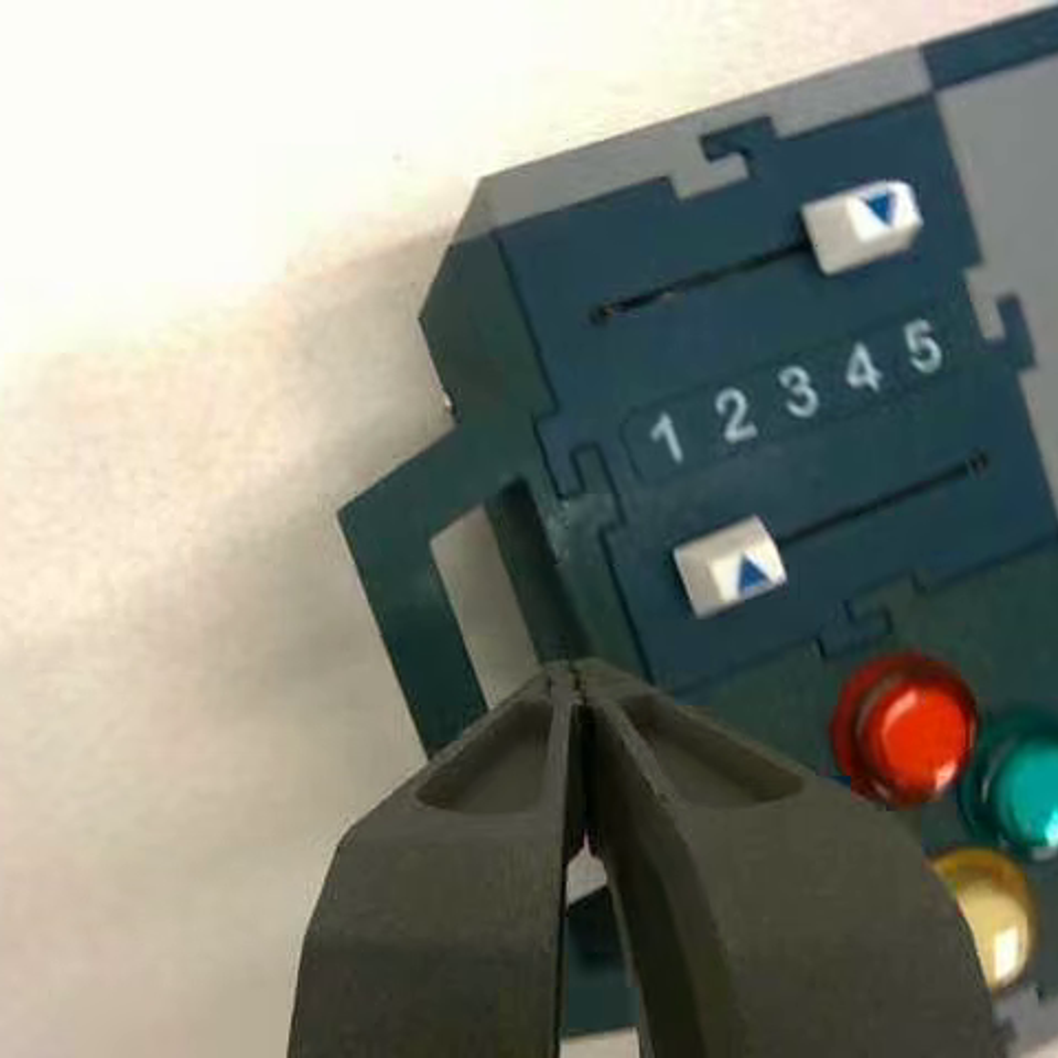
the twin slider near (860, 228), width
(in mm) Approximately 15 mm
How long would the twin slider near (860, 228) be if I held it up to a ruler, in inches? Approximately 0.8 in
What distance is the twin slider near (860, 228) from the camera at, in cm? Approximately 18.4 cm
